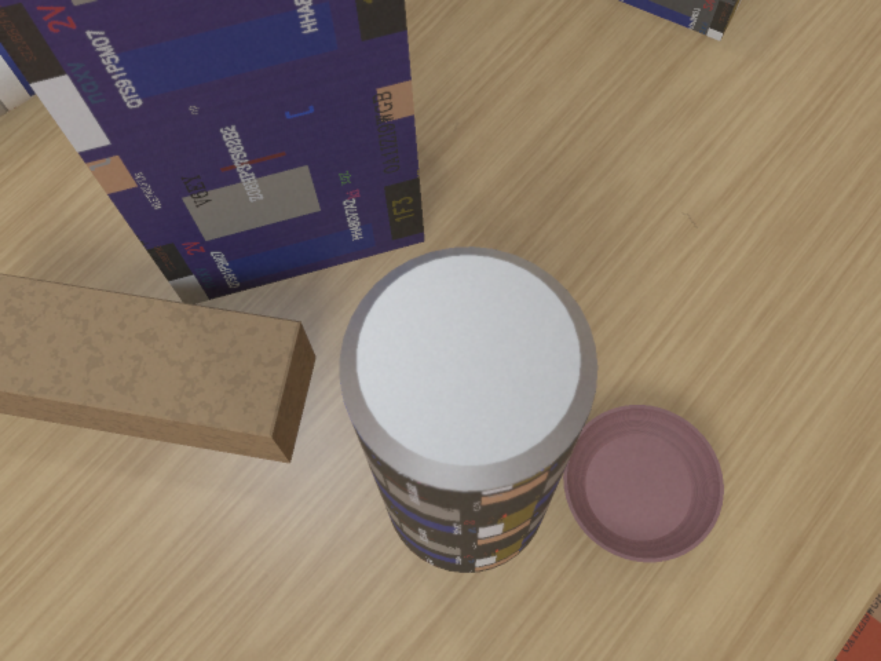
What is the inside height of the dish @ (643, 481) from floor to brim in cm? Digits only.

0.9

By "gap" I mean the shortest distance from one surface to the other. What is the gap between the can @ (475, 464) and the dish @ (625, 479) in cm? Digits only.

0.5

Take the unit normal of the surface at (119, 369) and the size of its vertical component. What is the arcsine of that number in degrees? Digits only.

90

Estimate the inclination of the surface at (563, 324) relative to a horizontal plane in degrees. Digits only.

1

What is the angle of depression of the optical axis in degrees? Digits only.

68

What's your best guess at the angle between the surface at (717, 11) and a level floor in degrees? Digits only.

90

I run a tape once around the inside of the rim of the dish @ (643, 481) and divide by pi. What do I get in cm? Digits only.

4.9

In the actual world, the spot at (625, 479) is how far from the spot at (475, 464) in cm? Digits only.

14.3

